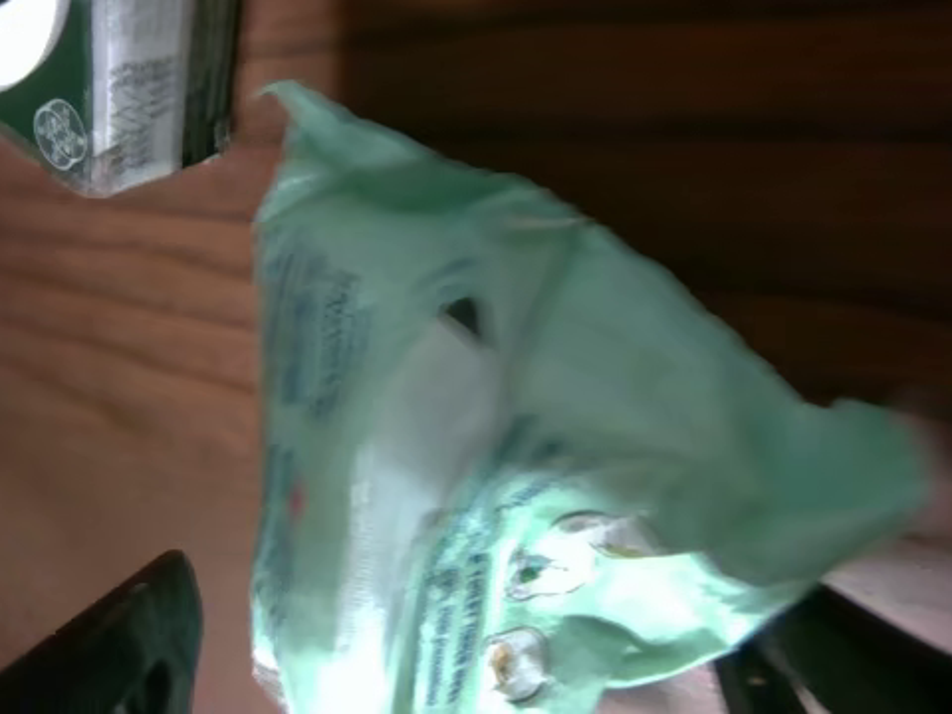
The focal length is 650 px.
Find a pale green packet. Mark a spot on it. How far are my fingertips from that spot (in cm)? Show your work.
Where the fingertips would meet: pixel (429, 590), depth: about 9.5 cm
Pale green packet: pixel (566, 494), depth: about 7.0 cm
Forward = object depth - fingertip depth = 7.0 - 9.5 = -2.5 cm
Right of the fingertips: about 1.5 cm
Down from the fingertips: about -2.0 cm
Total distance = sqrt(forward^2 + right^2 + down^2) = sqrt((-2.5)^2 + 1.5^2 + (-2.0)^2) = 3.5 cm
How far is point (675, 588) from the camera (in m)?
0.074
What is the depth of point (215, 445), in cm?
14.1
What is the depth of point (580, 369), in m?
0.070
